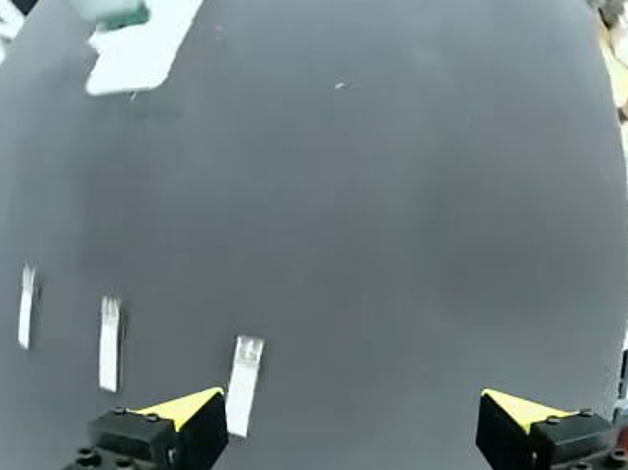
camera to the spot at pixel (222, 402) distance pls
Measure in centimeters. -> Roughly 10.1 centimeters
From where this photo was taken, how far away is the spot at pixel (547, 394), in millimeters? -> Roughly 171 millimeters
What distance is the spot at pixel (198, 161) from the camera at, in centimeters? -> Roughly 21.2 centimeters
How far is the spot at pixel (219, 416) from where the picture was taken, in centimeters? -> Roughly 9.8 centimeters
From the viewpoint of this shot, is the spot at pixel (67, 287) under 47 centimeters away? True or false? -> True
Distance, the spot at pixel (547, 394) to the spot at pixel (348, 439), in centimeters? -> Roughly 13.3 centimeters
